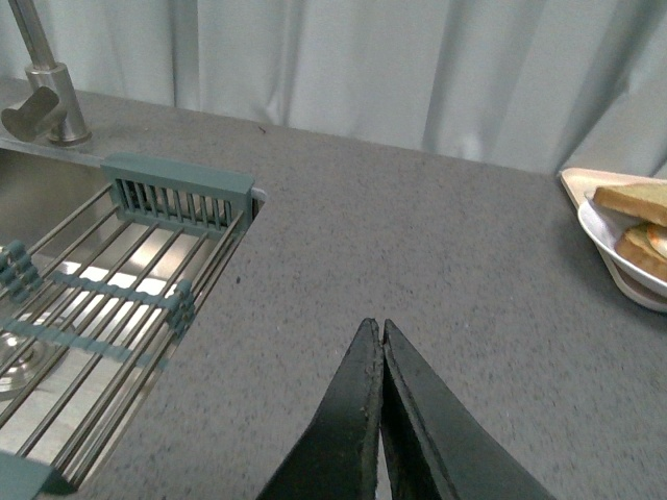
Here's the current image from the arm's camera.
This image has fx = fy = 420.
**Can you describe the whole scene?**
A dark two-fingered gripper points over a grey speckled worktop with a pale curtain behind it. On the left, a rack with metal bars and grey-green plastic ends sits over a metal sink beside a tap. On the right, a white dish holding bread rests on a light-coloured tray.

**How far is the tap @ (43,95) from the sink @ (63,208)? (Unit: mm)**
133 mm.

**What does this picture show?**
A grey speckled counter with a sink and drying rack on the left, a plate of sliced bread on the right, and dark gripper fingers in front.

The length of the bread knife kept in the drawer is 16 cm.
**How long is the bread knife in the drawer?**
The bread knife is 16 cm long.

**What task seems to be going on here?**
Possibly handling food by a sink

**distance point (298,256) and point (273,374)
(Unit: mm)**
137 mm.

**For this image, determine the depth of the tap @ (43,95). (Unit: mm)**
476 mm.

